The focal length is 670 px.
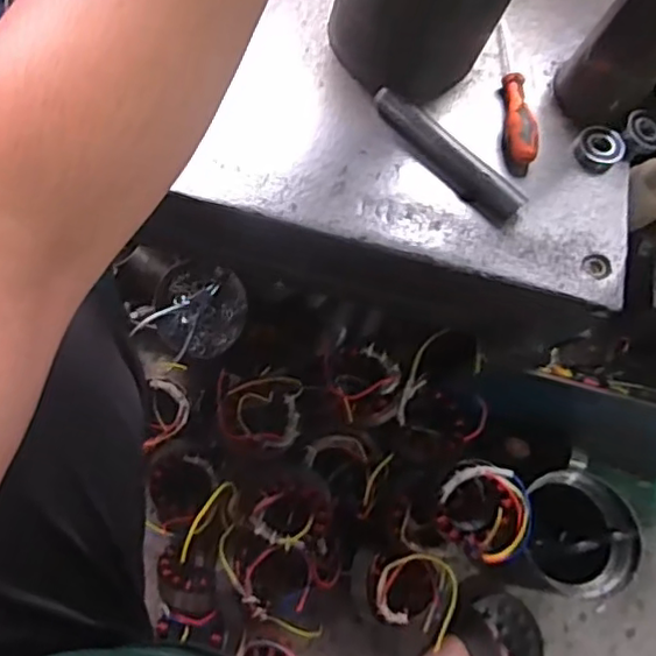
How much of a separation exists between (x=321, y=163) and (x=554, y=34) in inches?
10.00

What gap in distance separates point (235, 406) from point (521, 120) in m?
0.41

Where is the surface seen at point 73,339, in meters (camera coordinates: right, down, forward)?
(-0.173, 0.007, 0.436)

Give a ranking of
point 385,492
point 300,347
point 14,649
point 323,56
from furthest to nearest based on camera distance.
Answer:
point 300,347, point 385,492, point 323,56, point 14,649

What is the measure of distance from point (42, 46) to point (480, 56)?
0.48 metres

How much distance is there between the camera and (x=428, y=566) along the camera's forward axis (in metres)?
0.86

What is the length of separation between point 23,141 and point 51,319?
67 mm

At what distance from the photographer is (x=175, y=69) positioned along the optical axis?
0.23 meters

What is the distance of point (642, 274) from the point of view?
67.7 centimetres

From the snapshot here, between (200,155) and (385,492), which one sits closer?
(200,155)

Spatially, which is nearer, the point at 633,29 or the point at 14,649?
the point at 14,649

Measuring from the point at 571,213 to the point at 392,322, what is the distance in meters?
0.36

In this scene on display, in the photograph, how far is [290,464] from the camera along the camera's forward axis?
769 millimetres

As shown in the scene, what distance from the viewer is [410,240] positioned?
533mm

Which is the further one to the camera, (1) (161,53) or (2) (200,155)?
(2) (200,155)

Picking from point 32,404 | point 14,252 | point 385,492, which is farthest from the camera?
point 385,492

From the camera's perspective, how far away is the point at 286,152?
0.54 m

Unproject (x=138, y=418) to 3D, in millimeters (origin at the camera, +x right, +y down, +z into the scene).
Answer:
(-146, 67, 507)

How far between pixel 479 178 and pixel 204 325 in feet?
1.46

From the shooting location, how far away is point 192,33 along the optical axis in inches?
8.96

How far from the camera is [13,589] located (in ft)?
1.37

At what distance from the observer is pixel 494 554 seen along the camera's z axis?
0.73 m

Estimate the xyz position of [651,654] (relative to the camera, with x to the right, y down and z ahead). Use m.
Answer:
(0.361, 0.367, 0.949)
